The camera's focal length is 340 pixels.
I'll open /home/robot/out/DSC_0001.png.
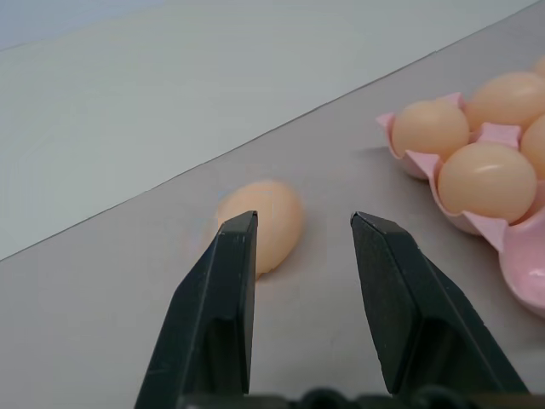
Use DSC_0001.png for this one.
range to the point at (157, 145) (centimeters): 23.7
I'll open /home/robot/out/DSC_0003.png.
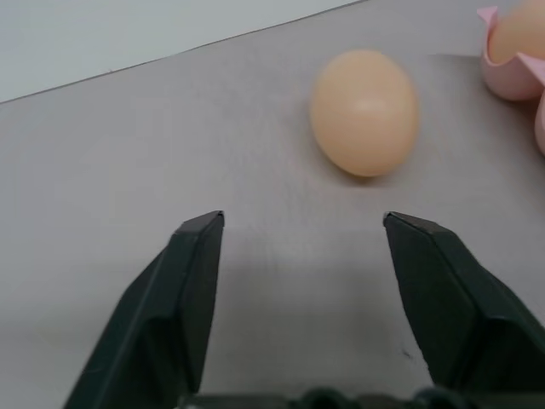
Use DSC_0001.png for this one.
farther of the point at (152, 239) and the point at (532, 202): point at (152, 239)
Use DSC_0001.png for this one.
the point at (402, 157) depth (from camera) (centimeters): 17.9
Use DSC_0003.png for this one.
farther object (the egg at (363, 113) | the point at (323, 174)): point at (323, 174)
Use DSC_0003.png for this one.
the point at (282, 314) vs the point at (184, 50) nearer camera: point at (282, 314)
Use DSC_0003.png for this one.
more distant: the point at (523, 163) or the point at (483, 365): point at (523, 163)
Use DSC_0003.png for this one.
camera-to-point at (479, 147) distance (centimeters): 13.9
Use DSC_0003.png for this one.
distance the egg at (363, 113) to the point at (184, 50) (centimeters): 10.2
